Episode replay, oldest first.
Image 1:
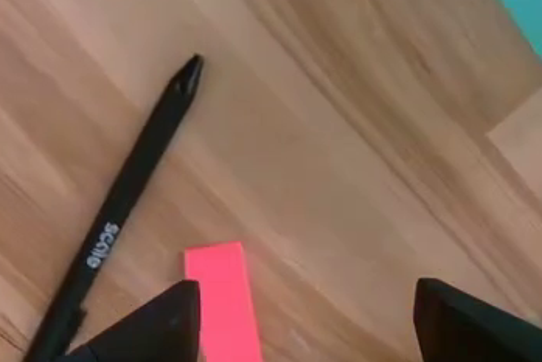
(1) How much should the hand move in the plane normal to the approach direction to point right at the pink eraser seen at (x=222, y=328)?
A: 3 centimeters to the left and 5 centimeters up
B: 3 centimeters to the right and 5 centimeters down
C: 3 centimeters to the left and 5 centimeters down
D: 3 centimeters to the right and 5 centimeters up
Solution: C
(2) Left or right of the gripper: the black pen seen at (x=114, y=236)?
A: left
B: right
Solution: A
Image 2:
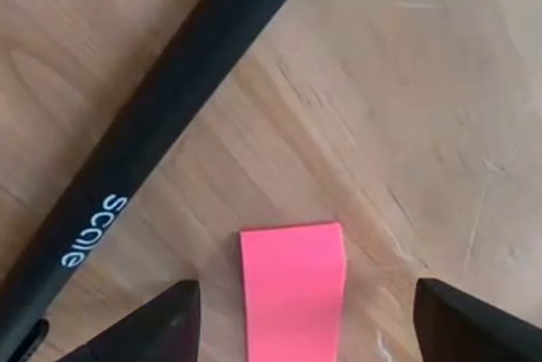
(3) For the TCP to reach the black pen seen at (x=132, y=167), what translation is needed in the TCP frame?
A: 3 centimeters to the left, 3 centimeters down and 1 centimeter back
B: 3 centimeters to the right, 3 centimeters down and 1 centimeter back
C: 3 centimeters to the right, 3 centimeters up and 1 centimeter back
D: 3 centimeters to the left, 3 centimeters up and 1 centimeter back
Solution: D
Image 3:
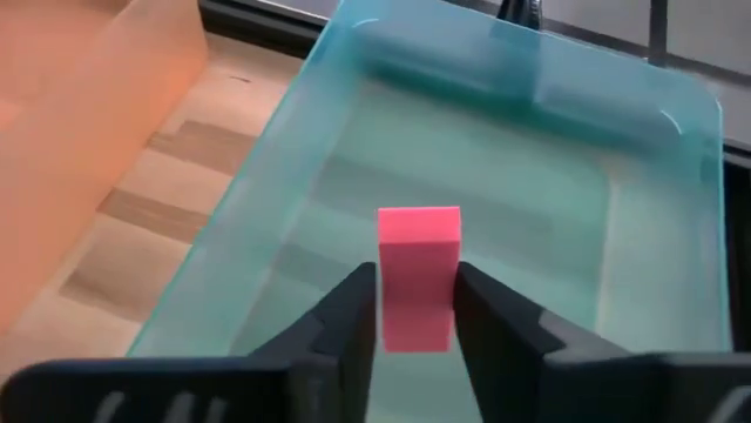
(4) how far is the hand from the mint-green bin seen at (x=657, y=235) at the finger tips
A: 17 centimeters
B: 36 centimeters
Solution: A
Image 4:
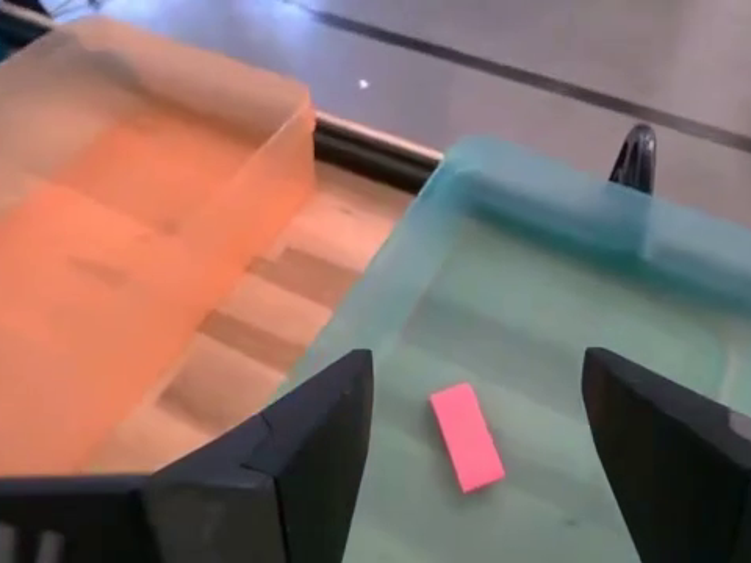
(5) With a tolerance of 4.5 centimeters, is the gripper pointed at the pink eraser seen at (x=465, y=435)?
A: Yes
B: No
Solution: B
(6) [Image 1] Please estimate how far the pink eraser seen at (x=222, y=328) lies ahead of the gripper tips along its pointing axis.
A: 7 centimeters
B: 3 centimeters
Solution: A
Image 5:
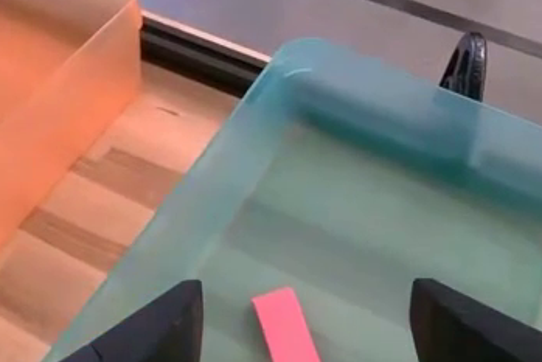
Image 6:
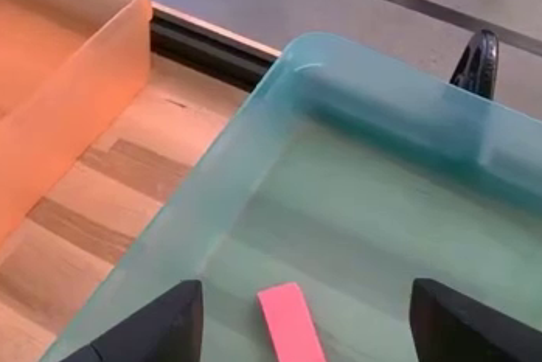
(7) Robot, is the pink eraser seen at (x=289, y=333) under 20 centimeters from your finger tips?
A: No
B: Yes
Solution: B
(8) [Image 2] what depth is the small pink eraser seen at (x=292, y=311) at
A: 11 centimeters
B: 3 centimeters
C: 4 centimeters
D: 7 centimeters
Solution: A
